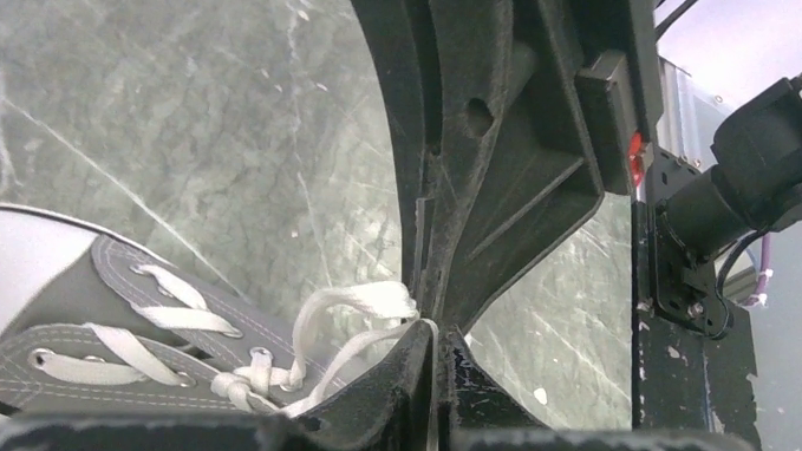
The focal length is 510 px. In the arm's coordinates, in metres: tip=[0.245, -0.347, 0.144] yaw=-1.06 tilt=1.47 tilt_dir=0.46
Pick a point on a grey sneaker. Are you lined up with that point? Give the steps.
Grey sneaker: pixel (97, 331)
Going straight down, the gripper lands at: (332, 442)
Gap right in the picture ≈ -0.102 m
Gap up in the picture ≈ 0.016 m
Picture right, in the arm's axes = (cos(yaw), sin(yaw)) = (cos(-1.06), sin(-1.06)) = (0.489, -0.872)
Picture up, in the arm's axes = (-sin(yaw), cos(yaw)) = (0.872, 0.489)
Move = gap right × picture right + gap up × picture up = -0.102 × (0.489, -0.872) + 0.016 × (0.872, 0.489) = (-0.036, 0.097) m
Target = tip + move = (0.245, -0.347) + (-0.036, 0.097) = (0.209, -0.250) m
Distance to move = √((-0.036)² + 0.097²) = 0.103 m
Lined up (within 0.02 m)? 0.103 ≥ 0.02, so no
